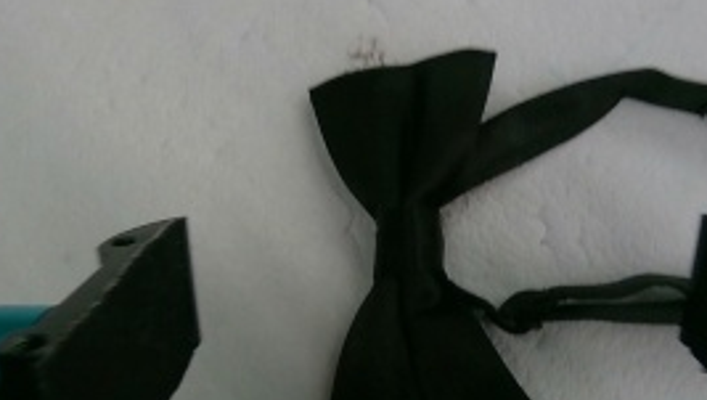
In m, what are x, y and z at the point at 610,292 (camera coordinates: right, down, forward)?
(0.057, 0.021, 0.124)

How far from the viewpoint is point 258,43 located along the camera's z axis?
0.156 meters

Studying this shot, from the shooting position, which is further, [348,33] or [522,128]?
[348,33]

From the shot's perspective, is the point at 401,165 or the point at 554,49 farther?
the point at 554,49

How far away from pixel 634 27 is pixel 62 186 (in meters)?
0.157

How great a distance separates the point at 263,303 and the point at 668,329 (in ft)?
0.324

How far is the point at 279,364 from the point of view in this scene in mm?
133

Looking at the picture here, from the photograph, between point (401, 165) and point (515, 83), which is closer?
point (401, 165)

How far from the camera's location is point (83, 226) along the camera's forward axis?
142mm

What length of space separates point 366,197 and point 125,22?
8.1 cm

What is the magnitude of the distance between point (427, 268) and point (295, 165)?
45 millimetres

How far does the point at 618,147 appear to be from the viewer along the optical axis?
149 millimetres

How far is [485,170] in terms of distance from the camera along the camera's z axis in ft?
0.439

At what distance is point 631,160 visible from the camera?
148 mm

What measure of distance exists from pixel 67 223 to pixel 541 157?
0.119 metres

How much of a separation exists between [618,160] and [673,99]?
0.022 meters

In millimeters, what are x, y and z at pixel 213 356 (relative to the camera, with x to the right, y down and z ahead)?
(-32, 36, 134)

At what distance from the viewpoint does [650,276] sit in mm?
132

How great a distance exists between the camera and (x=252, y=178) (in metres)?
0.146

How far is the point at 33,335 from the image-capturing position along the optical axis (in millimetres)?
63

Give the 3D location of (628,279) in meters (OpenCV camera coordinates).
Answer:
(0.065, 0.019, 0.132)
